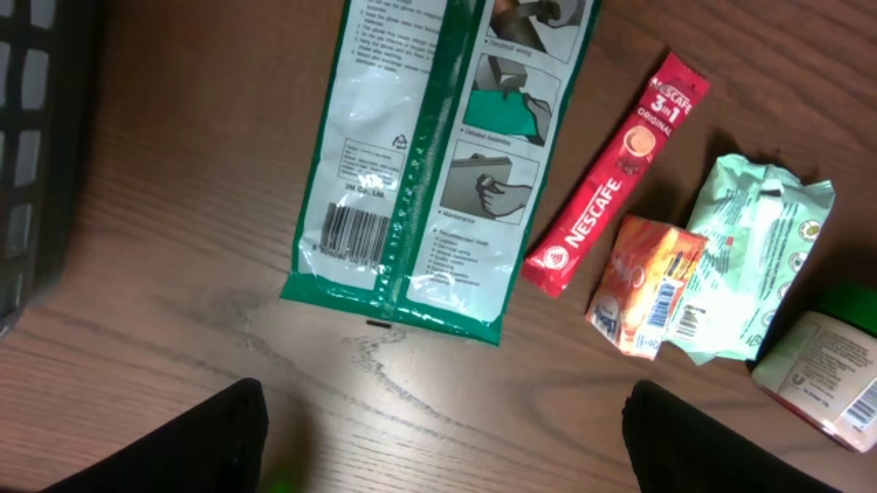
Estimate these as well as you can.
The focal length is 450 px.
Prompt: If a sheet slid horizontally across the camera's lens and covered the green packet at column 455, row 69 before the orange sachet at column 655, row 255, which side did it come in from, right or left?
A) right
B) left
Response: B

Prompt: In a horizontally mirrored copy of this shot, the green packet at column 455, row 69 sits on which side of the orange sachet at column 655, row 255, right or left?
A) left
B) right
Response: B

